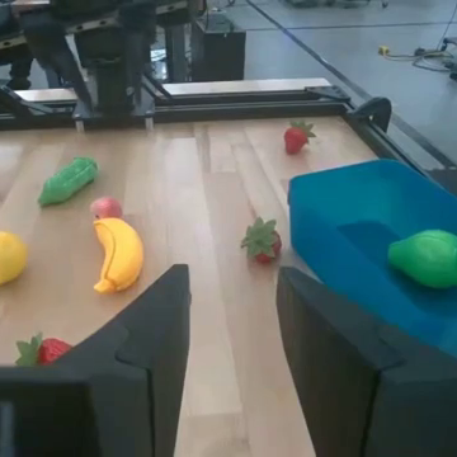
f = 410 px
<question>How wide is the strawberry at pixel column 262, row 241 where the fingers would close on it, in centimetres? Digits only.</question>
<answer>3.4</answer>
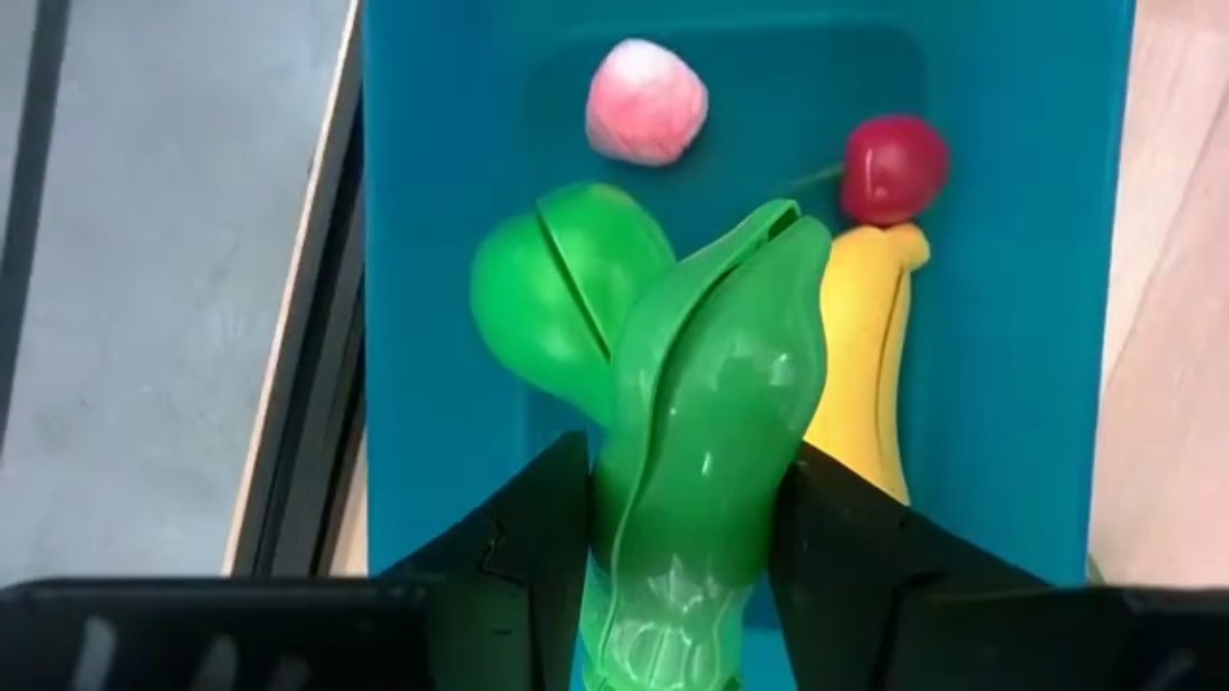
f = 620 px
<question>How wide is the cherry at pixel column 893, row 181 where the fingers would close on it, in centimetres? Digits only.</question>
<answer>2.3</answer>
